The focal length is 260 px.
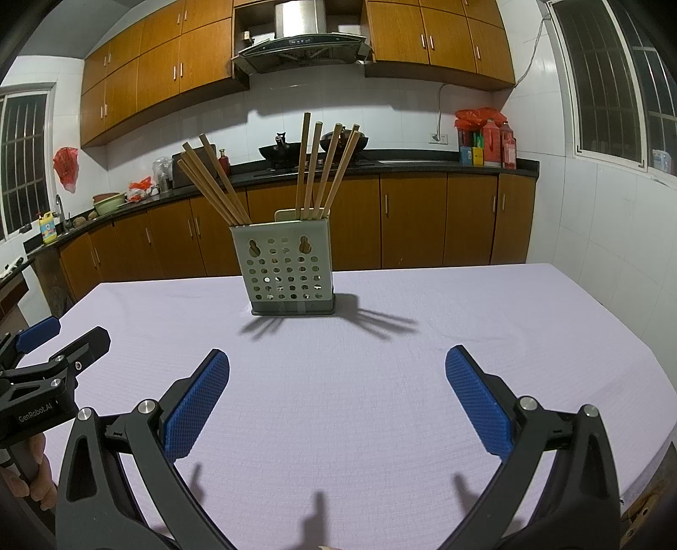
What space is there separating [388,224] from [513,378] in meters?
1.34

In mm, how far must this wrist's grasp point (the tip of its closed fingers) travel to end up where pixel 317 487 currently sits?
138

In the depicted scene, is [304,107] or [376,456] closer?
[376,456]

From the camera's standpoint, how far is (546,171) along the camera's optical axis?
1253mm

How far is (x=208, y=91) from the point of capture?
1368 millimetres

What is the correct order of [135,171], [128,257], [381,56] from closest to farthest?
1. [381,56]
2. [128,257]
3. [135,171]

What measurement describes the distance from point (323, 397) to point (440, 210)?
4.853 ft

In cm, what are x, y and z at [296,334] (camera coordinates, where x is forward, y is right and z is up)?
(34.8, -5.8, -8.2)

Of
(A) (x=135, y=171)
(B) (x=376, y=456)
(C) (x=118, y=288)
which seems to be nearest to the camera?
(B) (x=376, y=456)

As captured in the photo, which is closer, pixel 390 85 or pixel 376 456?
pixel 376 456

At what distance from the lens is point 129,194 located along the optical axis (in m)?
1.69

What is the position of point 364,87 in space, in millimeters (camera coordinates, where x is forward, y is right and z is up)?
(1619, 194, 1425)

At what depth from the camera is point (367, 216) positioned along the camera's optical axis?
4.886 ft

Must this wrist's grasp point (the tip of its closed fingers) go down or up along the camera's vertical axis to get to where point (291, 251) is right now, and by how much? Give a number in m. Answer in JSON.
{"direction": "up", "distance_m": 0.067}

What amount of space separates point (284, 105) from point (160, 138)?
115.4cm

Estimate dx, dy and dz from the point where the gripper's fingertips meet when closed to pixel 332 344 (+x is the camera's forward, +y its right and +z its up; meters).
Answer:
(0.197, -0.009, -0.053)

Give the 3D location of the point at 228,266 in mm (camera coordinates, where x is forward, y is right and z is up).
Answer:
(1584, -711, 50)

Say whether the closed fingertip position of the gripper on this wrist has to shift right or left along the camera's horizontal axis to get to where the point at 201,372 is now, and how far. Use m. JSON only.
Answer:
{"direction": "left", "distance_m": 0.054}

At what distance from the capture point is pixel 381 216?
4.886 feet

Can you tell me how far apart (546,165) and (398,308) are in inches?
69.19

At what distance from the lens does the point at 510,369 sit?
0.25m

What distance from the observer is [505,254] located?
5.312ft

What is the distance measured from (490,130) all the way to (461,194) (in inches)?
23.76

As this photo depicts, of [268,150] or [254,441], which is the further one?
[268,150]

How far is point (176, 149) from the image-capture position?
1722 mm

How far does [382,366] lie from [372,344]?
0.133ft

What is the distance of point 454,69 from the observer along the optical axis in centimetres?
124.2
